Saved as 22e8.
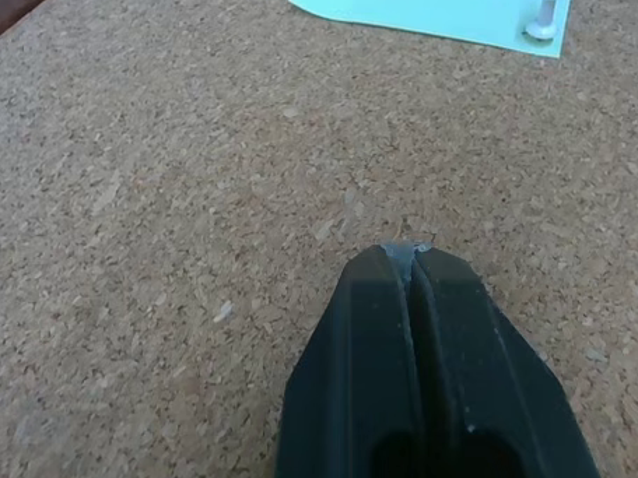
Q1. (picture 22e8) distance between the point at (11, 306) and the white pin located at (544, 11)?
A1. 5.5 inches

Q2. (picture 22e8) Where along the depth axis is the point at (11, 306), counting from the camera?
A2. 4.4 inches

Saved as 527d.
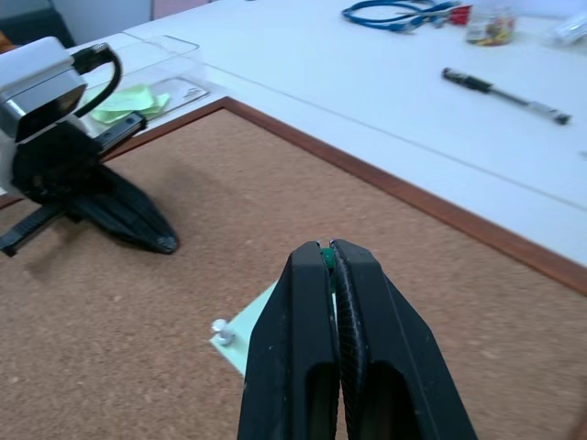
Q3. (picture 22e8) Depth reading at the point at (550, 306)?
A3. 3.9 inches

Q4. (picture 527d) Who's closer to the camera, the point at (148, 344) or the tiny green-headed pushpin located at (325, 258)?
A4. the tiny green-headed pushpin located at (325, 258)

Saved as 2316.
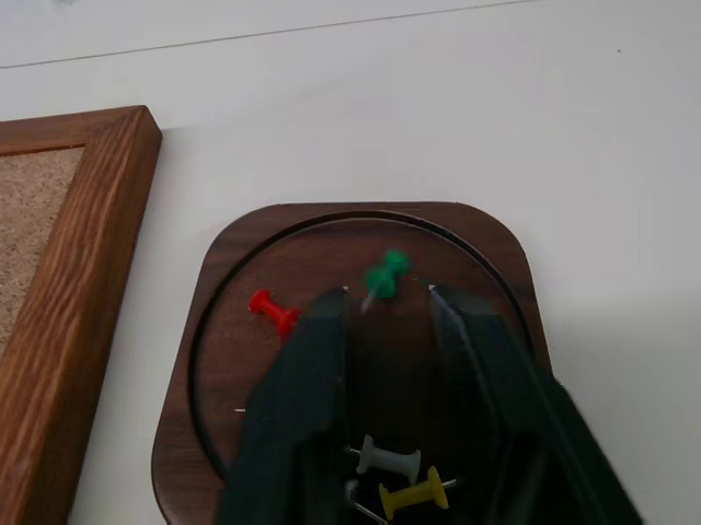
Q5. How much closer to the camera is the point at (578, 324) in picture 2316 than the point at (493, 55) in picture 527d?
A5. 12.8 inches

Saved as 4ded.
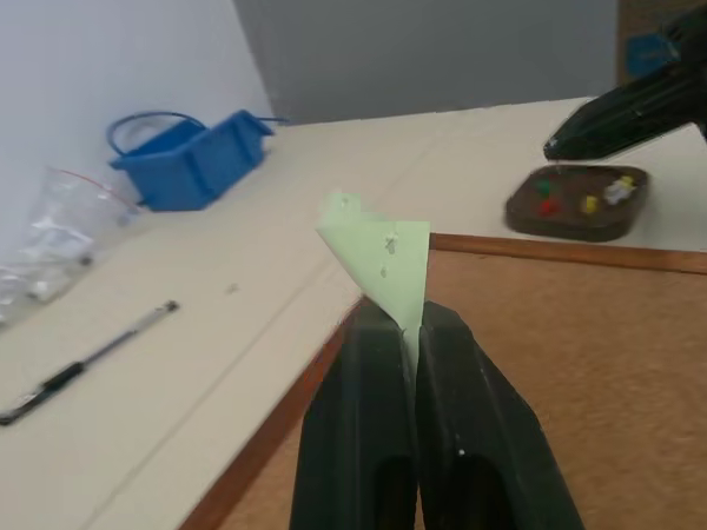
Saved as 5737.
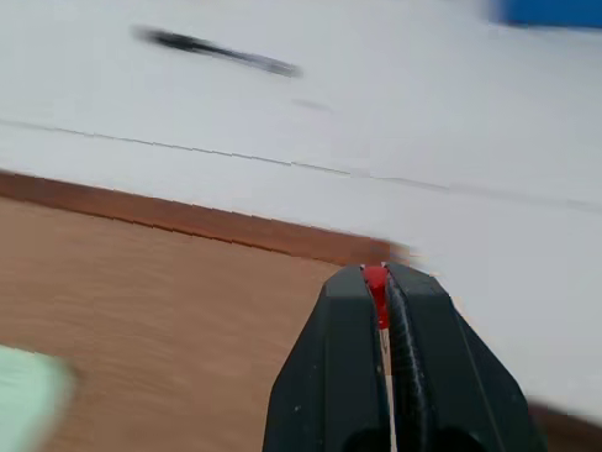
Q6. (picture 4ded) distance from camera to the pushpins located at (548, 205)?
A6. 13.8 inches

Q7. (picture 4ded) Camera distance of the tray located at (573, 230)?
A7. 12.6 inches

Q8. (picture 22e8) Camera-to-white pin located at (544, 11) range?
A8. 5.3 inches

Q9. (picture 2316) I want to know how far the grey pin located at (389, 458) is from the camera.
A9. 3.5 inches

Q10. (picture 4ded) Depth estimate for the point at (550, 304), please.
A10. 10.5 inches

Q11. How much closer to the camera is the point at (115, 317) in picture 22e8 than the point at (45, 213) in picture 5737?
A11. 5.8 inches

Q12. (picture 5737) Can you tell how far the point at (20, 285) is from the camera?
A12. 8.6 inches

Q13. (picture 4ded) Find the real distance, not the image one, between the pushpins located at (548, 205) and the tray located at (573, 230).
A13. 1.4 inches

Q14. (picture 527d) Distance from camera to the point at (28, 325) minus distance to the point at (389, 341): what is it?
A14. 5.6 inches

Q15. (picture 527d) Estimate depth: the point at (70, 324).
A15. 8.0 inches

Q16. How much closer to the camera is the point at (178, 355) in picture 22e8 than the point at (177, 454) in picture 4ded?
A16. 6.9 inches

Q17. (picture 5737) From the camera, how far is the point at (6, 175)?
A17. 10.9 inches

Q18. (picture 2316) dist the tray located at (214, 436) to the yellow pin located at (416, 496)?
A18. 1.8 inches

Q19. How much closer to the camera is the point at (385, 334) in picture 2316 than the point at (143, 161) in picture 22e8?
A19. 0.9 inches

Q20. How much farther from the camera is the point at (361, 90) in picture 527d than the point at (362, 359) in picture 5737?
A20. 13.6 inches

